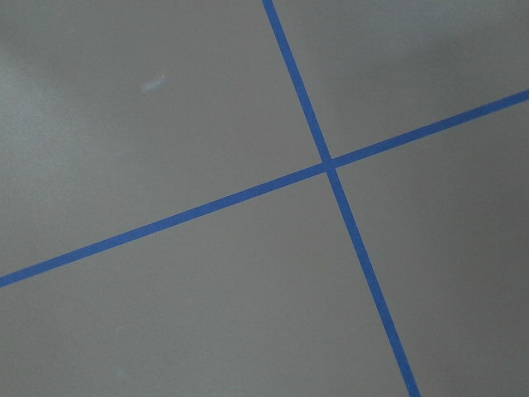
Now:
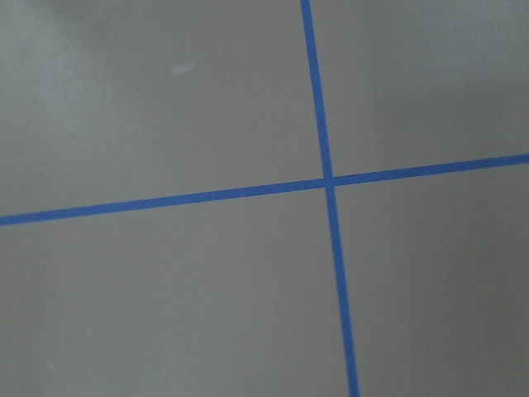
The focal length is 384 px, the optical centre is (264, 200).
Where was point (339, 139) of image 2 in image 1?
[329, 119]
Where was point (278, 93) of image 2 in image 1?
[257, 86]
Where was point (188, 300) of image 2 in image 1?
[213, 318]
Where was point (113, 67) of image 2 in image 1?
[83, 97]
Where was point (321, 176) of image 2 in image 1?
[320, 161]
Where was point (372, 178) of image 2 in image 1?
[371, 151]
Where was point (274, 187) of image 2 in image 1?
[274, 183]
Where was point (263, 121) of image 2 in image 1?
[248, 118]
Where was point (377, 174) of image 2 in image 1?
[375, 146]
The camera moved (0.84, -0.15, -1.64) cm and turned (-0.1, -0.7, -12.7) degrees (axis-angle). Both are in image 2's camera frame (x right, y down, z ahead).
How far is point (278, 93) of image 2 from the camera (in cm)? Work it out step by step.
In image 1: (257, 86)
Lens distortion: small
Without the rotation = (257, 86) rotated by (0.1, 0.7, 12.7) degrees = (287, 87)
Parallax in x = 287 − 278 = 9 px, too small to triangulate
Depth ≈ 41.4 cm
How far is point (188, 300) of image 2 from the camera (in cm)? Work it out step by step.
In image 1: (213, 318)
Lens distortion: small
Without the rotation = (213, 318) rotated by (0.1, 0.7, 12.7) degrees = (193, 303)
Parallax in x = 193 − 188 = 5 px, too small to triangulate
Depth ≈ 39.9 cm
